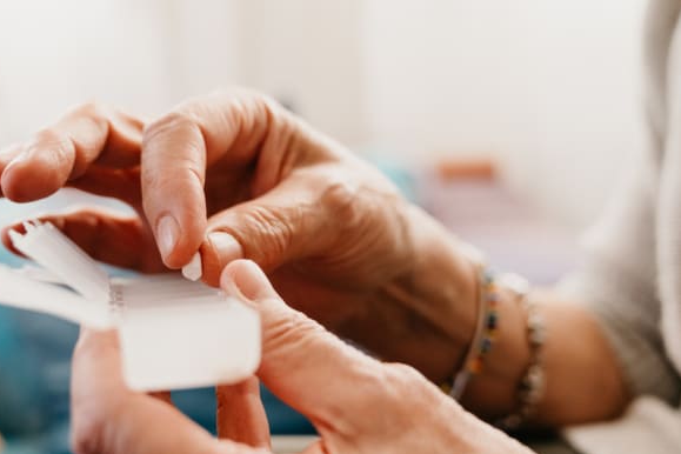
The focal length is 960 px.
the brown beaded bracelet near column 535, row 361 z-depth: 39.1 cm.
